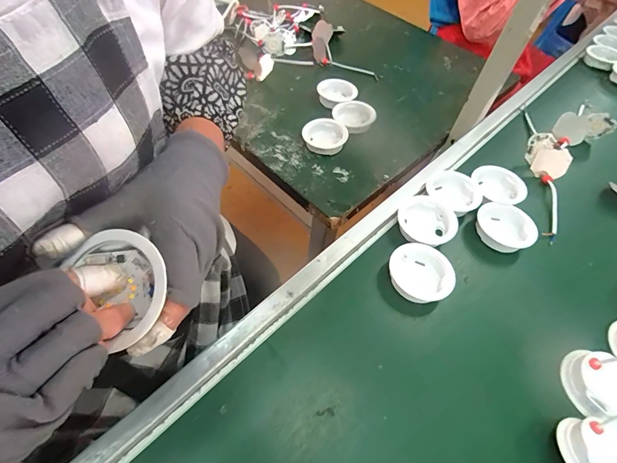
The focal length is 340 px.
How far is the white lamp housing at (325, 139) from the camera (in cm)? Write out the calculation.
Edges: (301, 134), (349, 134)
Actual size: about 7.8 cm
Apparent size = 349 - 301 = 48 px
Distance from the camera = focal length * actual size / apparent size = 340 * 7.8 / 48 = 55.2 cm
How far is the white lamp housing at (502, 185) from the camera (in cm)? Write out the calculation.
Edges: (470, 177), (527, 191)
Actual size: about 8.4 cm
Apparent size = sqrt((527 - 470)^2 + (191 - 177)^2) = 59 px
Distance from the camera = focal length * actual size / apparent size = 340 * 8.4 / 59 = 48.4 cm
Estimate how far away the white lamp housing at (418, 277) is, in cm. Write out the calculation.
Edges: (389, 273), (455, 273)
Actual size: about 7.8 cm
Apparent size = 455 - 389 = 66 px
Distance from the camera = focal length * actual size / apparent size = 340 * 7.8 / 66 = 40.2 cm
